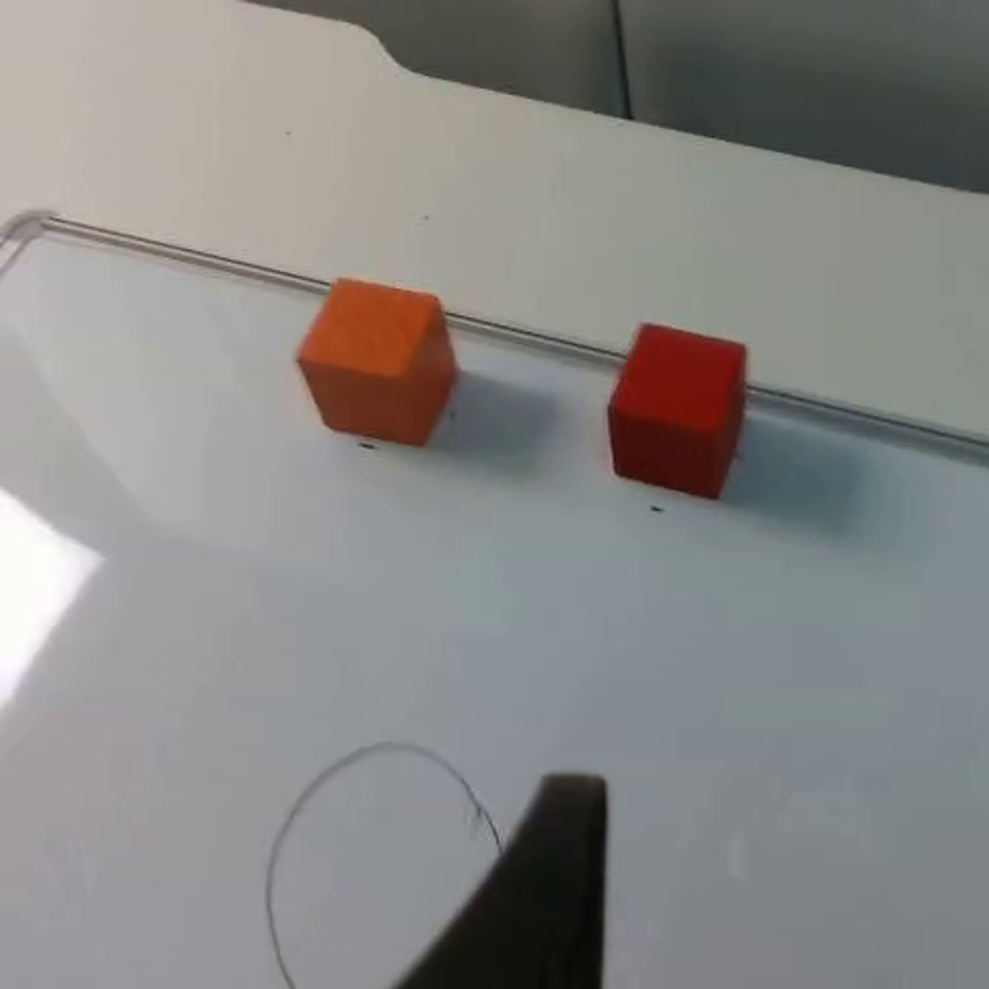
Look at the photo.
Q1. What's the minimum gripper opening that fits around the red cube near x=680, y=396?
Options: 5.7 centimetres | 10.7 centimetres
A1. 5.7 centimetres

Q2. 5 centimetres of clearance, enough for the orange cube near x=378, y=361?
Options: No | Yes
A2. No

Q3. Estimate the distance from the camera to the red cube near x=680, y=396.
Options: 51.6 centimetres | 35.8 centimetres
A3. 51.6 centimetres

